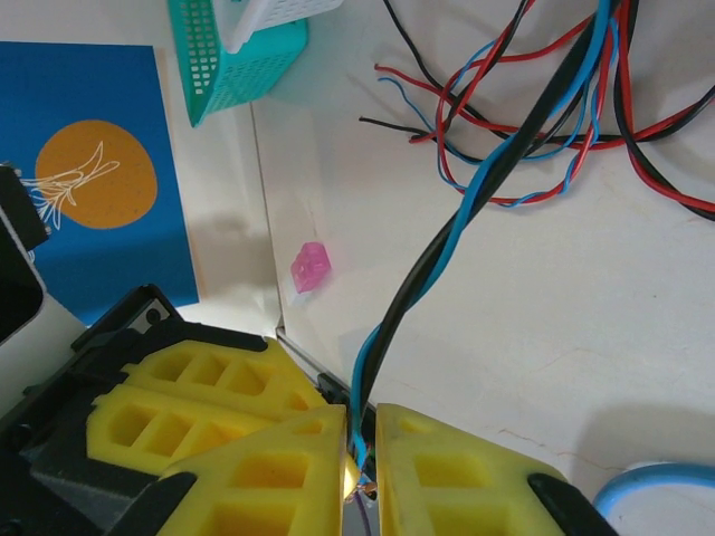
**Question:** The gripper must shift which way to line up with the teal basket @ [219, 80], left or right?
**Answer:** left

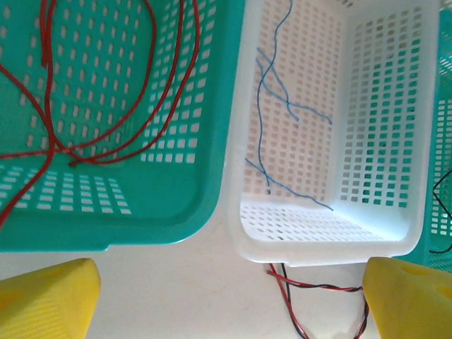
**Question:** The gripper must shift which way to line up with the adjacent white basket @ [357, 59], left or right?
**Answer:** right

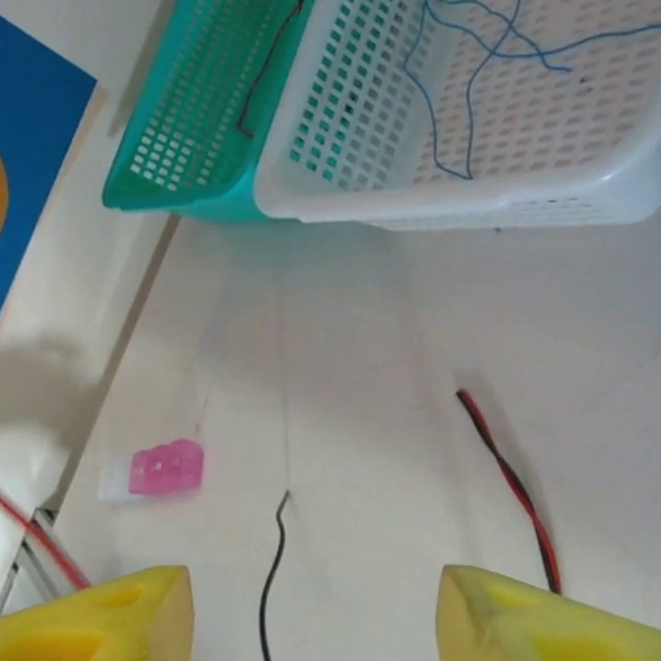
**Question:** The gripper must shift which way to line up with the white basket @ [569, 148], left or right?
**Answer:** right

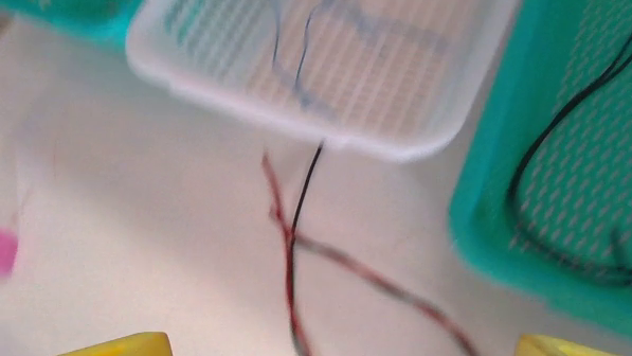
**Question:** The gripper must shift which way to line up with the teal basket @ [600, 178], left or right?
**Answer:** right

